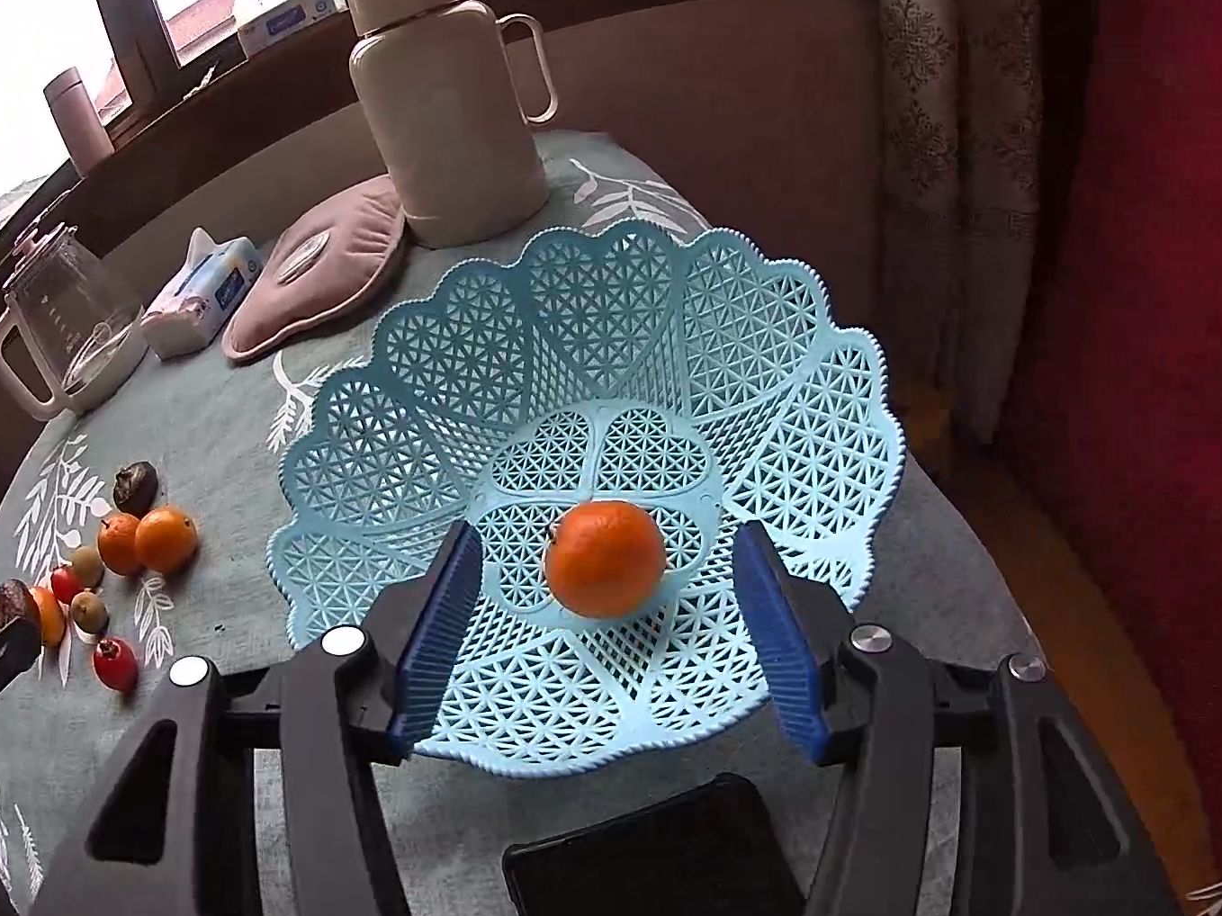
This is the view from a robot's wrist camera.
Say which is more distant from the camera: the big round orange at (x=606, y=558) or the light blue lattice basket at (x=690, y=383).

the light blue lattice basket

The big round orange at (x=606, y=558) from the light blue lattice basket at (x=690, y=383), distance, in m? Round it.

~0.10 meters

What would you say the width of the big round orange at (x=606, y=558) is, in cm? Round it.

~4 centimeters

